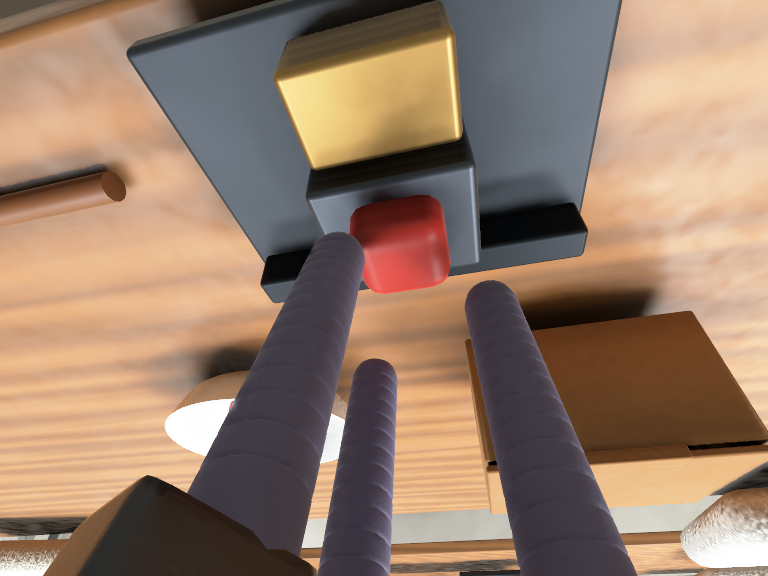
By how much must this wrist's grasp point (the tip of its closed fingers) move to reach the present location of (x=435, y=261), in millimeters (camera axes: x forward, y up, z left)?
(-4, 15, -12)

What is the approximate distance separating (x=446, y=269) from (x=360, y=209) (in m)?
0.038

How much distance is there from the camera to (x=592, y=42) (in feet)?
0.452

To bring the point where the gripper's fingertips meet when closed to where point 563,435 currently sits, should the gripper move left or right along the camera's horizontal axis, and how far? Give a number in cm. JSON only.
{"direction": "right", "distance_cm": 2.8}

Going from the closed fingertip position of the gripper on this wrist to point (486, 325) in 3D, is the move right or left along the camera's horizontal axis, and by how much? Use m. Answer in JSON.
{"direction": "right", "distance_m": 0.022}

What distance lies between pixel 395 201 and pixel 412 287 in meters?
0.032

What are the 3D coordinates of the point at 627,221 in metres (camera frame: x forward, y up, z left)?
(0.242, 0.041, -0.149)

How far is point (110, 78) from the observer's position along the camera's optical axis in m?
0.175

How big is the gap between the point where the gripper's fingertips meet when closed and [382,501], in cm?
6.3

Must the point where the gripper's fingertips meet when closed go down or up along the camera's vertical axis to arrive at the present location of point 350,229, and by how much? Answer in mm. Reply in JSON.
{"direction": "up", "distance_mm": 27}

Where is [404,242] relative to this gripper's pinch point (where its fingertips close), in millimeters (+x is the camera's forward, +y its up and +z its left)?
(-11, 21, -1)

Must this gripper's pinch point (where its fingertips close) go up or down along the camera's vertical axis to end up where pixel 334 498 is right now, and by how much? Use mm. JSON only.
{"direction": "down", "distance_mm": 49}

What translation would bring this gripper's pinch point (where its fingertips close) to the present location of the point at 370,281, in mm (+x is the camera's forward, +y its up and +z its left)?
(4, 9, 11)

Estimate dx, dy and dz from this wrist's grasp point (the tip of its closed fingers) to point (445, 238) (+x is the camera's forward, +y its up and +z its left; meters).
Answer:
(-0.005, 0.023, -0.015)

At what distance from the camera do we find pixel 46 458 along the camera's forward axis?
57.7 cm

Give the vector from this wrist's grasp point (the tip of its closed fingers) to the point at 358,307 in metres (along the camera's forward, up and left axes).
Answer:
(0.165, -0.009, 0.026)

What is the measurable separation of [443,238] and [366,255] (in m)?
0.027

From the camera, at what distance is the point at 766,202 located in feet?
0.762

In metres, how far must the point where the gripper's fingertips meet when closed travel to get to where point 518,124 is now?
0.089

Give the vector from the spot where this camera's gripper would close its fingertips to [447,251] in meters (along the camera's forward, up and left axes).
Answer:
(0.000, 0.019, -0.016)
